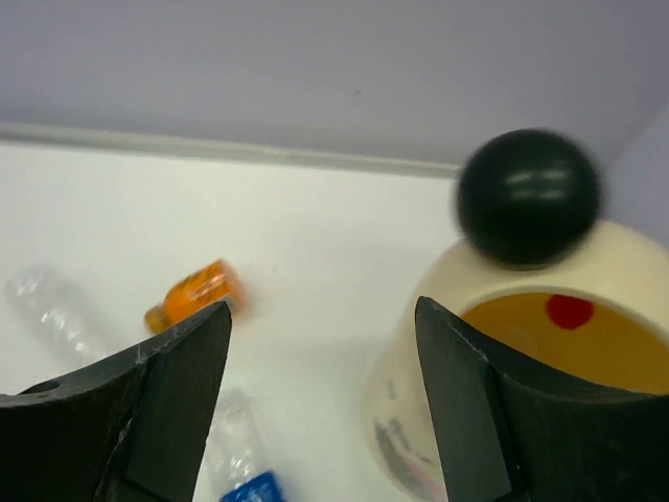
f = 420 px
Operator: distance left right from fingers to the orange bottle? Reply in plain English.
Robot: Around 13.9 centimeters to the left.
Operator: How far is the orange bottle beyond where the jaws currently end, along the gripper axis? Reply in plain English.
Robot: About 20.3 centimeters, forward only.
